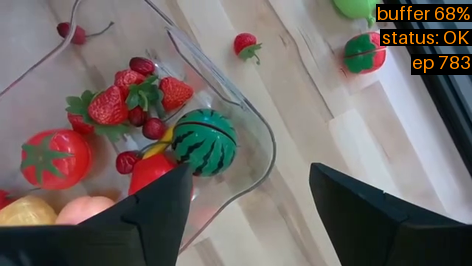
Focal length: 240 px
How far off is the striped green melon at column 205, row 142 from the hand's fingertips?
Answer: around 10cm
